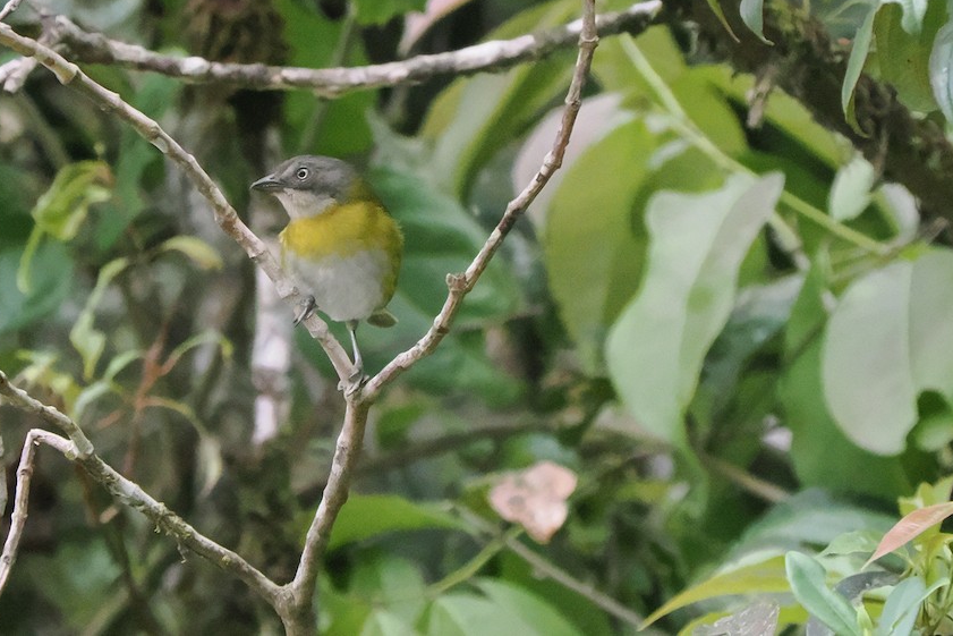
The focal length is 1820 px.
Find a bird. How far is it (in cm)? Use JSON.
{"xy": [337, 244], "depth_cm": 82.9}
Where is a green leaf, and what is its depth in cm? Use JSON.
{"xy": [683, 296], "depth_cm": 84.3}
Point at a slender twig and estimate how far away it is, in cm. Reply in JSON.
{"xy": [323, 77], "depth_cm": 75.6}
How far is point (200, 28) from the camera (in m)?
0.910
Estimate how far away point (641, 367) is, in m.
0.835
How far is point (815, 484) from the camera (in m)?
0.901
